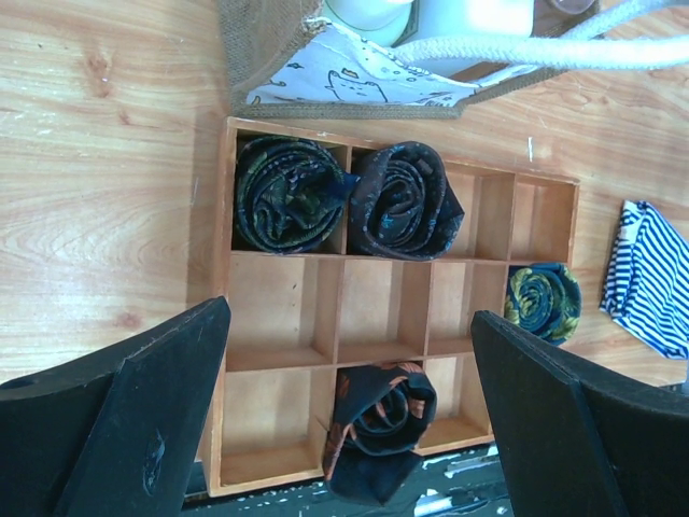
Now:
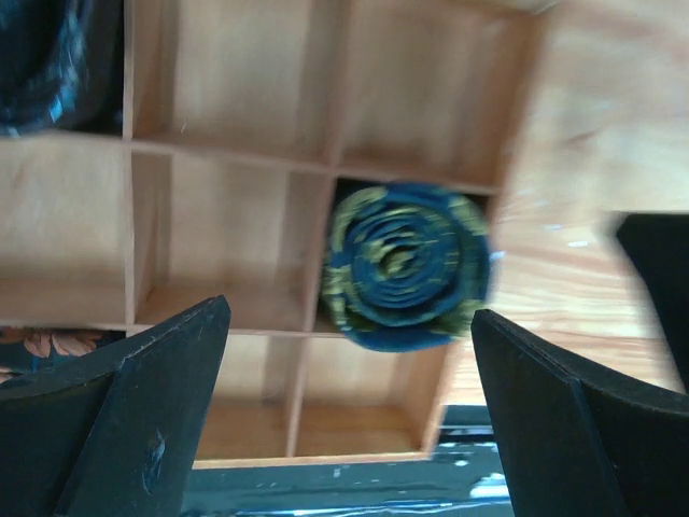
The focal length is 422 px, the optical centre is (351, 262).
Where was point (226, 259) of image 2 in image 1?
hidden
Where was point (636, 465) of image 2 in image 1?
on the gripper
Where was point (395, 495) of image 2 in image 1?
out of view
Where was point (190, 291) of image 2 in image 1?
hidden
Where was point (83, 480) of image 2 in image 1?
on the gripper
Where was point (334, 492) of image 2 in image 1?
out of view
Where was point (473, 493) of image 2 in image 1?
[413, 509]
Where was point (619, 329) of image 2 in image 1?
hidden
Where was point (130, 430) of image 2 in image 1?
on the gripper
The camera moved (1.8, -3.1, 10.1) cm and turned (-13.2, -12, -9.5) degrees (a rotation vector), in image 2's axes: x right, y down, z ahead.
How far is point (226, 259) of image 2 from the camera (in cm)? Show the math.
Match in image 1: hidden, so can't triangulate
Depth ≈ 23.9 cm
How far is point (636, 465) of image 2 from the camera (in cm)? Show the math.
Match in image 1: it moves with the camera, so can't triangulate
Depth ≈ 6.3 cm
